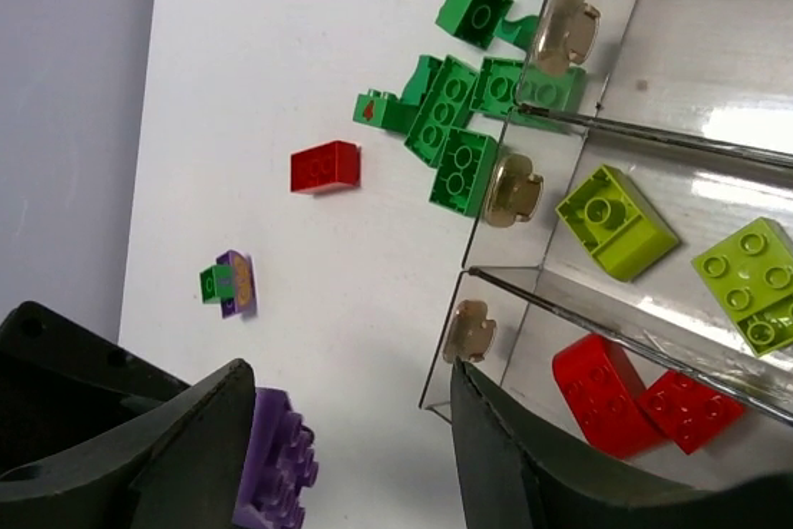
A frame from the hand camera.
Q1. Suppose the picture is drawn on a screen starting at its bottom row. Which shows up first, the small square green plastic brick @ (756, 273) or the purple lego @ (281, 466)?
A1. the purple lego

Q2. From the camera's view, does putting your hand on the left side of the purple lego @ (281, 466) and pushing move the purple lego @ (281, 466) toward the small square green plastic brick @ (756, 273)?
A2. yes

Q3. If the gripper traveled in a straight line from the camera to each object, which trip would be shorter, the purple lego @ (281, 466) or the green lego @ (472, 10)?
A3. the purple lego

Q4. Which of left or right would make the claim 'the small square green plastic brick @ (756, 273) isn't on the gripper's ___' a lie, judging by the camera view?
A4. right

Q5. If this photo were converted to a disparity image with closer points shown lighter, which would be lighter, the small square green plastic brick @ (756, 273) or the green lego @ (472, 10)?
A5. the small square green plastic brick

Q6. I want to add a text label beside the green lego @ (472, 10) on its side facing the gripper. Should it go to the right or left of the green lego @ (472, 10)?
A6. left

